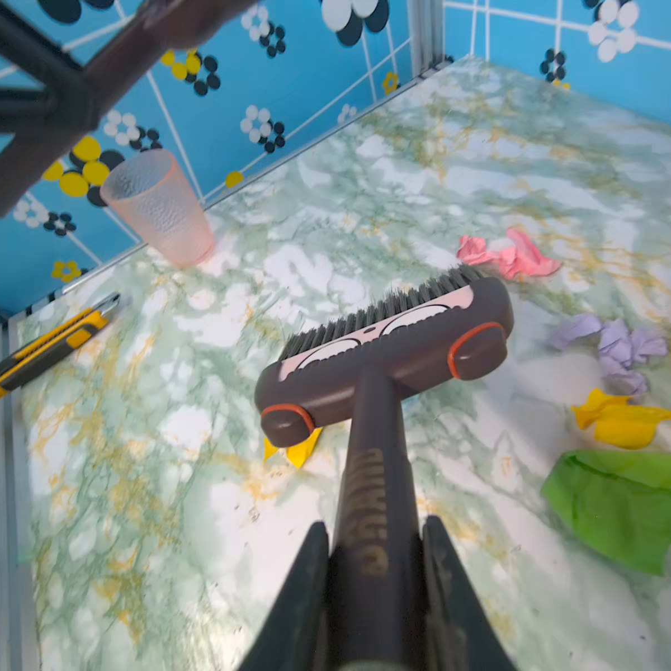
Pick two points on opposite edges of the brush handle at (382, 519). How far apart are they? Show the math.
Real size ≈ 1.9 cm
Endpoints: (338, 519), (417, 519)
Size in pixels = 417 − 338 = 79 px
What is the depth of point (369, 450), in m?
0.111
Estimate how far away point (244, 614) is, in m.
0.239
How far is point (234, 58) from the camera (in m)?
0.485
